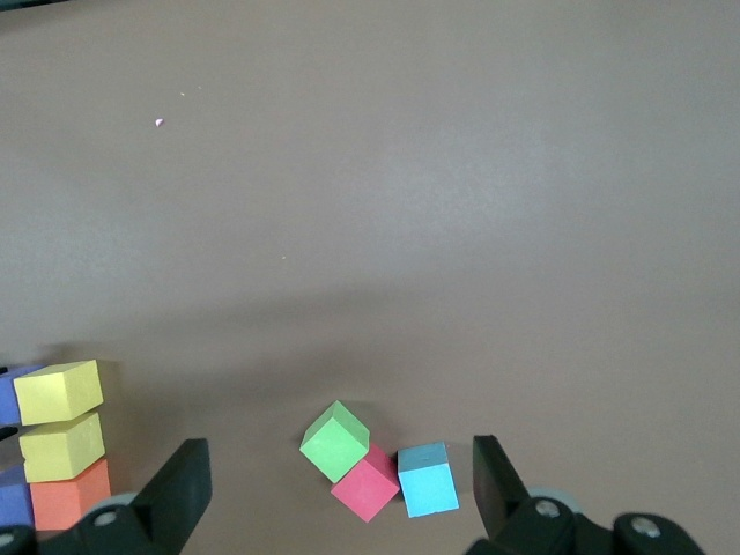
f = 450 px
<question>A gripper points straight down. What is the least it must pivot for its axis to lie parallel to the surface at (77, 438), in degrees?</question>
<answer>Approximately 3 deg</answer>
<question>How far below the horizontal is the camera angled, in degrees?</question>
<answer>Approximately 84 deg</answer>
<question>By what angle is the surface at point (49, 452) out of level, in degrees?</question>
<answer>Approximately 2 deg</answer>
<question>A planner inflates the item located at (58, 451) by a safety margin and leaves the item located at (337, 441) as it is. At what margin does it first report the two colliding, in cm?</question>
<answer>Approximately 28cm</answer>
